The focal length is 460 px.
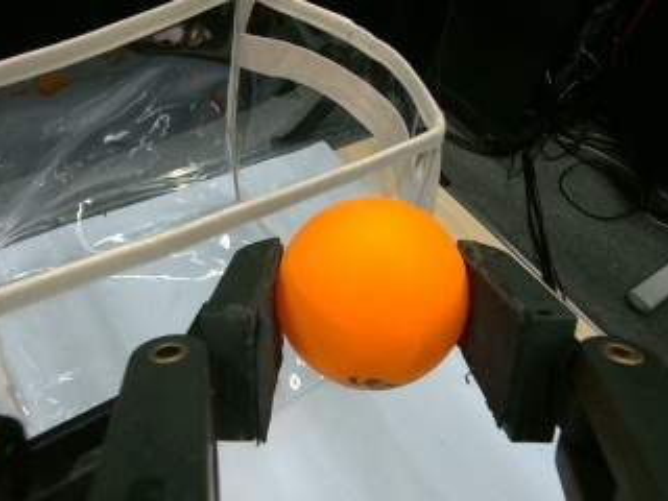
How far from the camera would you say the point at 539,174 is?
1.57 metres

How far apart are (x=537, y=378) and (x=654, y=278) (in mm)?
1492

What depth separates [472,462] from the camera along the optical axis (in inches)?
12.66

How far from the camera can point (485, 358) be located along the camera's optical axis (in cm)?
8.3

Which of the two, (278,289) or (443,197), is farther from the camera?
(443,197)

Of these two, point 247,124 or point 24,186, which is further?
point 247,124

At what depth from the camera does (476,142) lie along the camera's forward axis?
1589 millimetres

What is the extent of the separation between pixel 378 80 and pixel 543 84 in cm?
146.1

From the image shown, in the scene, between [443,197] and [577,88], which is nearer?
[443,197]

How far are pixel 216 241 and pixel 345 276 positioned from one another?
34.9 centimetres

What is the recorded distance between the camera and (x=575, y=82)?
1.68 metres

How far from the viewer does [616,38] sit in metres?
1.57

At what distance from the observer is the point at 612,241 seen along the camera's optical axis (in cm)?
140.9

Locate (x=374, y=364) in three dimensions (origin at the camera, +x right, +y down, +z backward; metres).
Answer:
(0.007, 0.020, -0.080)

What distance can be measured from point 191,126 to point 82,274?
238 mm

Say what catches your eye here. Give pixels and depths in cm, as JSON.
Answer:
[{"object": "orange ball", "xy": [372, 291], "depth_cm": 7.8}]

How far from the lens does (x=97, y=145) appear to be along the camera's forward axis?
0.31 metres

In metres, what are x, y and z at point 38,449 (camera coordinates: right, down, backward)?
(-0.040, 0.027, -0.061)
